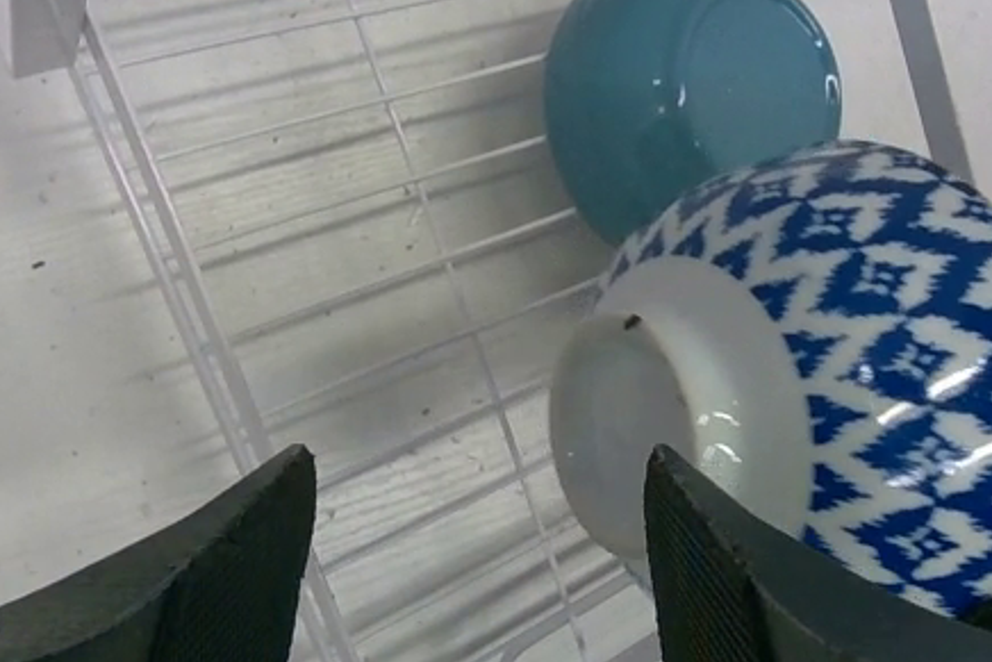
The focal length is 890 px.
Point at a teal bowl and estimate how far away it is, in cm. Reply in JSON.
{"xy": [688, 80], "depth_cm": 27.6}
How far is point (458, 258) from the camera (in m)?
0.332
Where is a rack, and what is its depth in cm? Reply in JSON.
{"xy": [346, 149], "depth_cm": 31.2}
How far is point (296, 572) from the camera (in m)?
0.135
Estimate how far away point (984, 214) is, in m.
0.158
